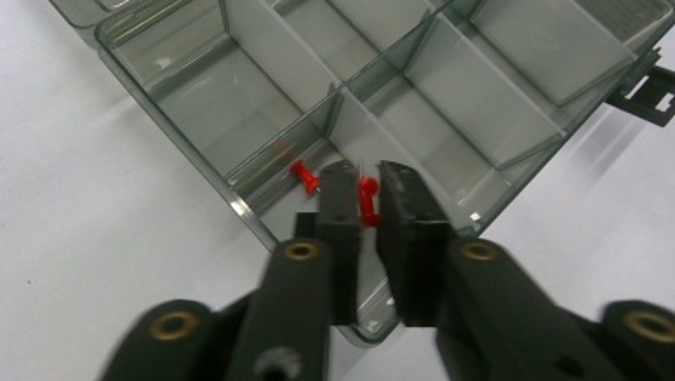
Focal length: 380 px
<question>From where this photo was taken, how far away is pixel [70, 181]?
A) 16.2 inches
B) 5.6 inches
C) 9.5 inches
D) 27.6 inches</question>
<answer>B)</answer>
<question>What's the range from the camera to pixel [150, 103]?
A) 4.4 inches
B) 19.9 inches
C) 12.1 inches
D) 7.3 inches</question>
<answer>A)</answer>
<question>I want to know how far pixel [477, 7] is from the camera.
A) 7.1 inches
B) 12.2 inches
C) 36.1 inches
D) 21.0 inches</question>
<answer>A)</answer>
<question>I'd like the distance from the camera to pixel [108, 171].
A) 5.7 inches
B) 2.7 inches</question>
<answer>A)</answer>
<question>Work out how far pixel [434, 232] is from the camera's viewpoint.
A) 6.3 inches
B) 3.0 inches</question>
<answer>B)</answer>
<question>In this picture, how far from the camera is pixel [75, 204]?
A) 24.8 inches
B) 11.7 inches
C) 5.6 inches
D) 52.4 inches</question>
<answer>C)</answer>
